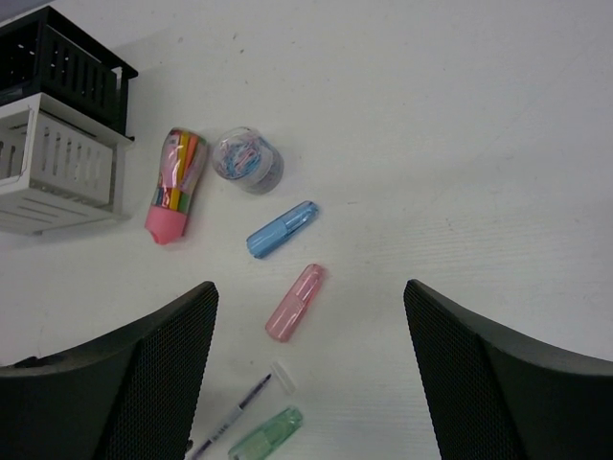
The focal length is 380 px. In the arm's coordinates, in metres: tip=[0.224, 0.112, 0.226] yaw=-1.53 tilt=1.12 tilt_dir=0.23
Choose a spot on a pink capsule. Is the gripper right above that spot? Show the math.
Pink capsule: pixel (295, 302)
Where the gripper would land: (399, 299)
Offset right in the picture ≈ -0.100 m
Offset up in the picture ≈ -0.002 m
Picture right, in the arm's axes = (cos(yaw), sin(yaw)) = (cos(-1.53), sin(-1.53)) = (0.041, -0.999)
Picture up, in the arm's axes = (-sin(yaw), cos(yaw)) = (0.999, 0.041)
Move = offset right × picture right + offset up × picture up = -0.100 × (0.041, -0.999) + (-0.002) × (0.999, 0.041) = (-0.006, 0.100) m
New position = tip + move = (0.224, 0.112) + (-0.006, 0.100) = (0.218, 0.212) m
Distance to move = √((-0.006)² + 0.100²) = 0.100 m
Lined up (within 0.02 m)? 0.100 ≥ 0.02, so no
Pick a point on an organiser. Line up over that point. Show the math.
Organiser: pixel (57, 162)
Where the gripper would land: (399, 299)
Offset right in the picture ≈ -0.342 m
Offset up in the picture ≈ 0.147 m
Picture right, in the arm's axes = (cos(yaw), sin(yaw)) = (cos(-1.53), sin(-1.53)) = (0.041, -0.999)
Picture up, in the arm's axes = (-sin(yaw), cos(yaw)) = (0.999, 0.041)
Move = offset right × picture right + offset up × picture up = -0.342 × (0.041, -0.999) + 0.147 × (0.999, 0.041) = (0.133, 0.348) m
New position = tip + move = (0.224, 0.112) + (0.133, 0.348) = (0.357, 0.460) m
Distance to move = √(0.133² + 0.348²) = 0.373 m
Lined up to begin with (within 0.02 m)? 0.373 ≥ 0.02, so no
